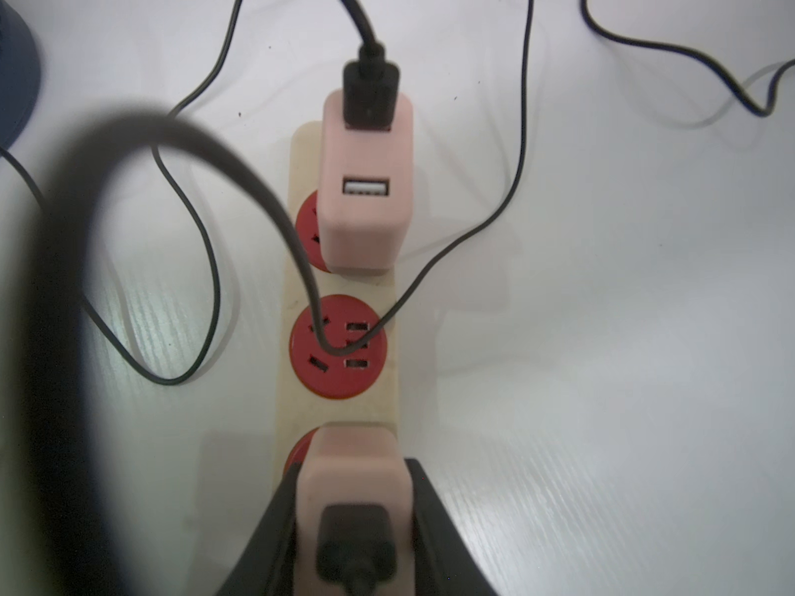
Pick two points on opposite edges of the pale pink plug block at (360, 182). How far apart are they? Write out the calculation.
Actual size ≈ 2.5 cm
Opposite edges: (319, 179), (413, 186)
Size in pixels = sqrt((413 - 319)^2 + (186 - 179)^2) = 94 px
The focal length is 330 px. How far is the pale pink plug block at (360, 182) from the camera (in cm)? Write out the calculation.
Depth = focal length * actual size / size in pixels = 330 * 2.5 / 94 = 8.8 cm
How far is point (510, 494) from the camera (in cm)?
13.7
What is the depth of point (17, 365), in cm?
15.1
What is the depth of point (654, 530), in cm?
13.4
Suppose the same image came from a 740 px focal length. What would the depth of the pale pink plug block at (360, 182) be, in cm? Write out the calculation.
Depth = focal length * actual size / size in pixels = 740 * 2.5 / 94 = 19.7 cm
